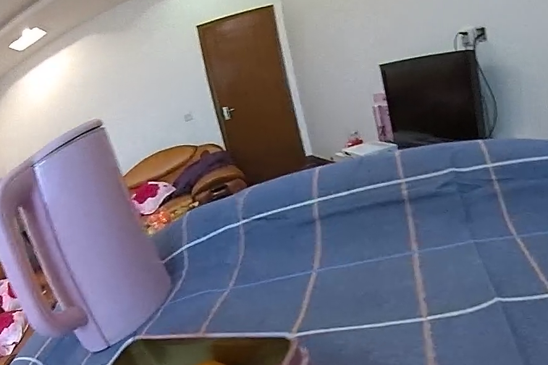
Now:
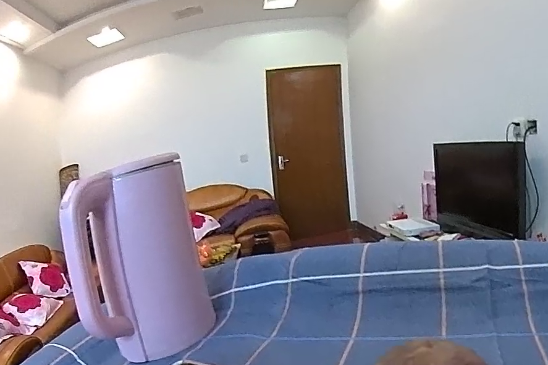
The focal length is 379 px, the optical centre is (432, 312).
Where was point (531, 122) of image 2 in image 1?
[479, 30]
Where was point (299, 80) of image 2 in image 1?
[233, 29]
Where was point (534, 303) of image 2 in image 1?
[510, 203]
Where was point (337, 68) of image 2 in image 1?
[270, 9]
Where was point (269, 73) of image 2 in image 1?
[200, 28]
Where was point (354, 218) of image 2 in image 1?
[309, 153]
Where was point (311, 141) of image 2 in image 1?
[254, 86]
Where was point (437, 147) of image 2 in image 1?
[384, 68]
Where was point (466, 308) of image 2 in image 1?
[436, 217]
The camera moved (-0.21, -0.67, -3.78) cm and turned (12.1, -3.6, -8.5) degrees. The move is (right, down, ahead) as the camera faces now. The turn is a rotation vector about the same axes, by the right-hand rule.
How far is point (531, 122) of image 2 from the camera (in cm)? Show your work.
In image 1: (479, 30)
Lens distortion: too large to triangulate
Estimated depth ≈ 153.5 cm
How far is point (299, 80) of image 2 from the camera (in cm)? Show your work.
In image 1: (233, 29)
Lens distortion: too large to triangulate
Estimated depth ≈ 350.1 cm
